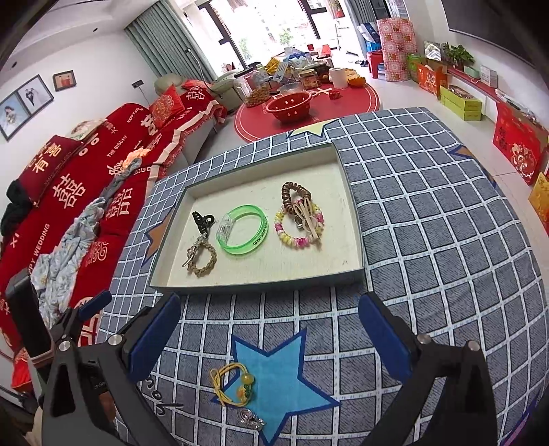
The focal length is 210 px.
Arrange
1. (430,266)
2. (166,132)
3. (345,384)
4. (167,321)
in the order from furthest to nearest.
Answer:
(166,132) > (430,266) > (345,384) > (167,321)

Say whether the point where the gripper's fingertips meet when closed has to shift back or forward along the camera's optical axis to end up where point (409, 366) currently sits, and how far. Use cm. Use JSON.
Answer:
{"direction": "back", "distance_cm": 7.7}

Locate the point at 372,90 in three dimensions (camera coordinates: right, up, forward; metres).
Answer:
(0.445, 0.620, 0.668)

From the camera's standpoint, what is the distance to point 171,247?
33.1 centimetres

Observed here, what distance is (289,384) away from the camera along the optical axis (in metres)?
0.166

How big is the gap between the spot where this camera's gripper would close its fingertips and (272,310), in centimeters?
10.1

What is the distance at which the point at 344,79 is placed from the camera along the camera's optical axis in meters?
0.734

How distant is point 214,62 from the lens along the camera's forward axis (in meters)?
2.645

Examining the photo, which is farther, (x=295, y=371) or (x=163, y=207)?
(x=163, y=207)

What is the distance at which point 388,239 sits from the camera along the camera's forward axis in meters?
0.208

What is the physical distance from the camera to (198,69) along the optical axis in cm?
232.3

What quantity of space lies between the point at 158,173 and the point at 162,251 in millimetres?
1018

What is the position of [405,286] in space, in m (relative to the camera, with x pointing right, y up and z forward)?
(0.136, -0.052, 0.174)

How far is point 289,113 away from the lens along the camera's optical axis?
65.1 cm

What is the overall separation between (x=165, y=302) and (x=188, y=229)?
287 mm

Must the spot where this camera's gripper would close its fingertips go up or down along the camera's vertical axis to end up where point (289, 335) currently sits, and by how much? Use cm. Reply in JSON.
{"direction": "down", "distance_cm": 6.7}

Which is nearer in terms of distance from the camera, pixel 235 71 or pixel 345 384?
pixel 345 384

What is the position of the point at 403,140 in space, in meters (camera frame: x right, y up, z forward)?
(0.232, 0.163, 0.284)

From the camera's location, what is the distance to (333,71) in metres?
0.719

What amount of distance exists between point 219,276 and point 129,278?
0.251m

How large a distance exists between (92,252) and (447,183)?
128.0cm

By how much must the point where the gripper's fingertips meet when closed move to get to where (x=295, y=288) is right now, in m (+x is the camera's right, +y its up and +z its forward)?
(0.026, -0.020, 0.085)

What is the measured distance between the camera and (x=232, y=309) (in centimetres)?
24.0

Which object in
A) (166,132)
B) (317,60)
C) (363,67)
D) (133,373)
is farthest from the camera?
(363,67)

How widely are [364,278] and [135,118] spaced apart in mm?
2391

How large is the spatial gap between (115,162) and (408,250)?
1.921 metres

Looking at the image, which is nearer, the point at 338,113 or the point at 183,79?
the point at 338,113
